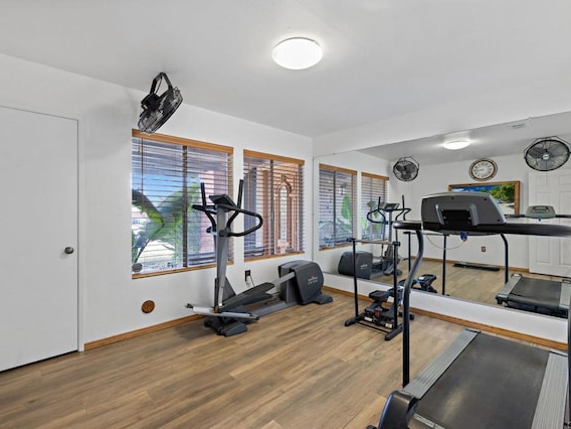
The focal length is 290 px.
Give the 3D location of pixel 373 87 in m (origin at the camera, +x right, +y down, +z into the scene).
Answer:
(0.86, -1.25, 2.83)

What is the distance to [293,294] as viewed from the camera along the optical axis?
376 centimetres

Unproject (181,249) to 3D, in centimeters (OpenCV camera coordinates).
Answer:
(-118, 39, 320)

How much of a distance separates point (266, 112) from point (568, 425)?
345cm

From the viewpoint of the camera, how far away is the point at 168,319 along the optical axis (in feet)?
9.91

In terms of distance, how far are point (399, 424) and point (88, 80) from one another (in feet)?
11.2

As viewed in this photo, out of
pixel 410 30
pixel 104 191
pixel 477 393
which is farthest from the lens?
pixel 104 191

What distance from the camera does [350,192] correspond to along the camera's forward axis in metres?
4.56

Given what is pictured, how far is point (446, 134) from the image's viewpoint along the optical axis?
3.30 meters

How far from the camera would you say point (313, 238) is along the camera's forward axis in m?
4.70

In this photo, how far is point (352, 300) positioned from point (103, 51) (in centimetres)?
383

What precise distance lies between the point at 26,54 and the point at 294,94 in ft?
7.41

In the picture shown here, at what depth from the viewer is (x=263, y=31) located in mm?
1926

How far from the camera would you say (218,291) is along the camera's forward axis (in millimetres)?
2906

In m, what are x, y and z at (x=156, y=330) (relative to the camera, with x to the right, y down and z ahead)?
(-1.34, 1.20, 2.91)

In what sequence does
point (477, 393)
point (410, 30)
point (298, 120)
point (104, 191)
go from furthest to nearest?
point (298, 120), point (104, 191), point (410, 30), point (477, 393)

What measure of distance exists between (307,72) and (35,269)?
2.82 meters

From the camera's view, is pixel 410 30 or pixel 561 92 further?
pixel 561 92

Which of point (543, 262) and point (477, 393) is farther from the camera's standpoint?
point (543, 262)

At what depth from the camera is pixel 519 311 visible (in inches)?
111

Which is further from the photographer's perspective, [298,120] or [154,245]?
[298,120]

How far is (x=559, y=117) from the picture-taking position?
2683 mm

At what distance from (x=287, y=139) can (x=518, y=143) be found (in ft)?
9.01
